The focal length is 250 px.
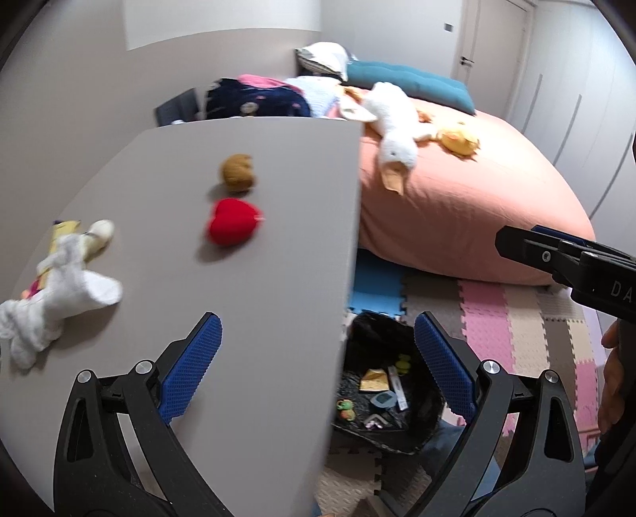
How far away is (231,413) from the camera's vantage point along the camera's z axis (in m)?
0.119

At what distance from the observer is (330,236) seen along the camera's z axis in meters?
0.210

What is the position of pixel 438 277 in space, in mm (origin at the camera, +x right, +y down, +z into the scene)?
(563, 114, 1063)

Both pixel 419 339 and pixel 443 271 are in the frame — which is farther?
pixel 443 271

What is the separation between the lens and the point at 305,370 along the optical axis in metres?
0.141

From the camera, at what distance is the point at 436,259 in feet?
3.153

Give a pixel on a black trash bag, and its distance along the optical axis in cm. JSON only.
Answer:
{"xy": [424, 397], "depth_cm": 65.2}

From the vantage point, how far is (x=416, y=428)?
0.573 m

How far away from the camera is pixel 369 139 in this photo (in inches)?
35.99

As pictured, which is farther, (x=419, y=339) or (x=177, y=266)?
(x=177, y=266)

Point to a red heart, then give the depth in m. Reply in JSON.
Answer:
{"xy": [233, 220], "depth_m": 0.188}

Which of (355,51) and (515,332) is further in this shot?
(355,51)

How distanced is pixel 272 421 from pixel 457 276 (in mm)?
1123

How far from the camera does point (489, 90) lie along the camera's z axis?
2.022 meters

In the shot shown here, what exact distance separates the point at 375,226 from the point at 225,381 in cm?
82.3

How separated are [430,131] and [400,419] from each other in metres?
1.220

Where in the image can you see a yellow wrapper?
(66, 229)

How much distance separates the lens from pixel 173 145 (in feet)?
1.114

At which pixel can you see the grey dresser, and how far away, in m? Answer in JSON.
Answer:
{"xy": [258, 318], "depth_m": 0.162}

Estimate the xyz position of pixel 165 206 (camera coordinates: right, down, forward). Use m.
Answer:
(-0.175, -0.053, 0.235)

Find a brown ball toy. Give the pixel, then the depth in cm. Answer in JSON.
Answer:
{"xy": [237, 173], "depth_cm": 23.1}

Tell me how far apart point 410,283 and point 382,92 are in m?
0.925
